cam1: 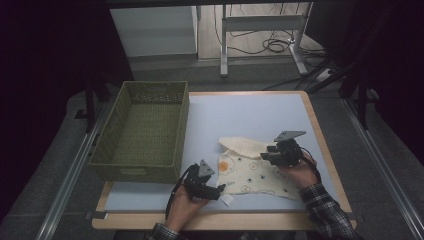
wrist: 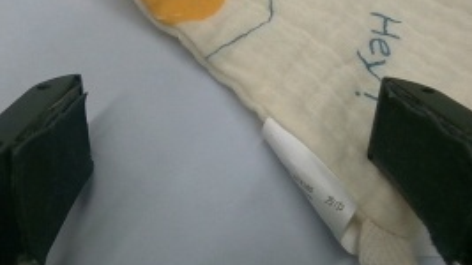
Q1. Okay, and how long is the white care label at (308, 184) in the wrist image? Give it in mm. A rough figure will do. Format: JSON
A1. {"estimate_mm": 37}

